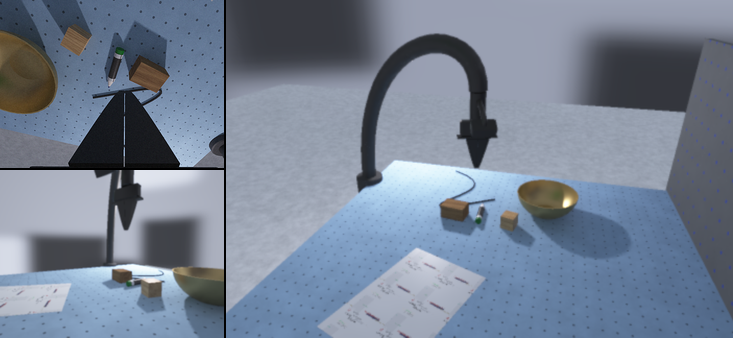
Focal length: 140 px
what is distance of the cube at [76, 39] to the camera
(Unit: cm)
Answer:
27.3 centimetres.
Determine whether the bowl at [14, 73] is positioned farther from the camera than the block at [148, 74]. Return a boolean.
Answer:
True
how much behind point [163, 13] is point [19, 127]
(Unit: cm)
Answer:
18.9 centimetres.
I want to know how far the marker at [115, 65] is from the camera. (Unit: cm)
Answer:
31.6 centimetres.
Can you tell me whether point [127, 98] or point [148, 113] is closer to the camera?
Answer:
Point [127, 98].
I wonder if point [208, 149] is further away from the camera than point [169, 90]. Return a boolean.
Answer:
True
